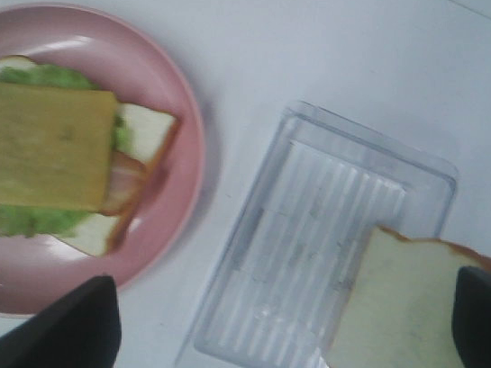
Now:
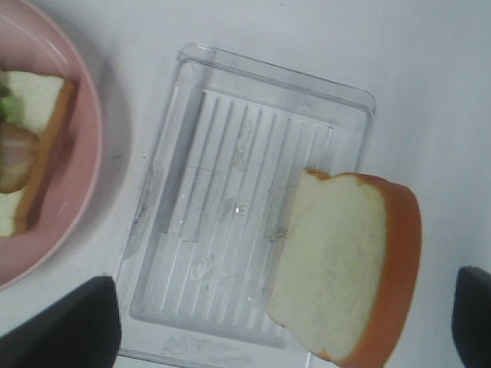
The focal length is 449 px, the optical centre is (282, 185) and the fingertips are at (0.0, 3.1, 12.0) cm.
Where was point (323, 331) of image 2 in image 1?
out of view
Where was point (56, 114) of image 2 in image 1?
[160, 148]
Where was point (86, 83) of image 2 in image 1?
[194, 123]
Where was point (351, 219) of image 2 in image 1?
[443, 287]
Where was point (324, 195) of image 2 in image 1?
[405, 256]
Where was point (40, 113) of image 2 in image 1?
[148, 145]
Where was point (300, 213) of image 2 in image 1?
[372, 269]
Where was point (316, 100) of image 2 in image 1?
[400, 164]
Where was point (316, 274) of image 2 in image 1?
[394, 332]
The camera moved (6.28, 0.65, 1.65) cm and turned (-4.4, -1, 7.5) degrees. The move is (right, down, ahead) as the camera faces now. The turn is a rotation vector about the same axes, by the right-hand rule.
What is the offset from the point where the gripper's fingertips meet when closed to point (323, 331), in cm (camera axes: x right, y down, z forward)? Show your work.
Match in image 1: out of view, so can't triangulate
Depth ≈ 23.7 cm
Right of the camera = (x - centre x) · depth / focal length = (323 - 282) · 23.7 / 449 = 2.2 cm
Down from the camera = (y - centre y) · depth / focal length = (331 - 185) · 23.7 / 449 = 7.7 cm
From the fingertips = (right, down, depth) - fingertips = (2.2, 7.7, 23.7) - (0.0, 3.1, 12.0) = (2.2, 4.6, 11.7) cm
Between the fingers? no
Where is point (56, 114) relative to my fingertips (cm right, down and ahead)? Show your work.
Match in image 1: (160, 148)
Lens distortion: small
Corrected for the turn = (160, 148) rotated by (4.4, 1, -7.5) degrees = (161, 129)
Parallax in x = 161 - 56 = 105 px
Pixels from centre = 161 - 282 = -121 px
Depth = (focal length · move right - pixels from centre · move ahead) / parallax = (449 · 6.28 - (-121) · 1.65) / 105 = (2819.72 - (-199.65)) / 105 = 3019.37 / 105 = 28.8 cm
Right of the camera = (x - centre x) · depth / focal length = (56 - 282) · 28.8 / 449 = -14.5 cm
Down from the camera = (y - centre y) · depth / focal length = (114 - 185) · 28.8 / 449 = -4.6 cm
From the fingertips = (right, down, depth) - fingertips = (-14.5, -4.6, 28.8) - (0.0, 3.1, 12.0) = (-14.5, -7.7, 16.8) cm
Between the fingers? no
